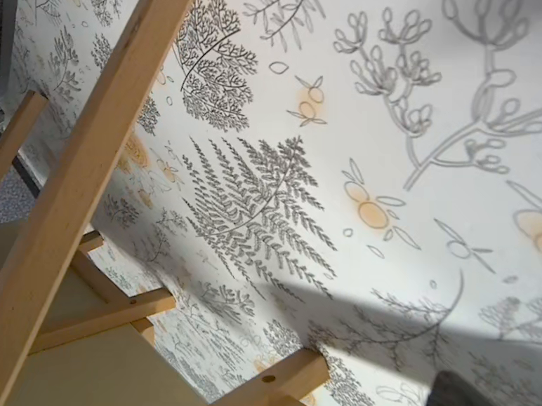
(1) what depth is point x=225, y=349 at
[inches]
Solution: about 17.4 in
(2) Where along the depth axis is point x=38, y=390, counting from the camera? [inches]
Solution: about 14.5 in
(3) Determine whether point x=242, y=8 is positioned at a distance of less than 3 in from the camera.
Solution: no
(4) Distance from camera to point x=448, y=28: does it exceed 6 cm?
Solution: yes
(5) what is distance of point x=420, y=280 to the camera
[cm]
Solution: about 19.0 cm
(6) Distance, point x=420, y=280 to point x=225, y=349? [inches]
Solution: about 11.3 in
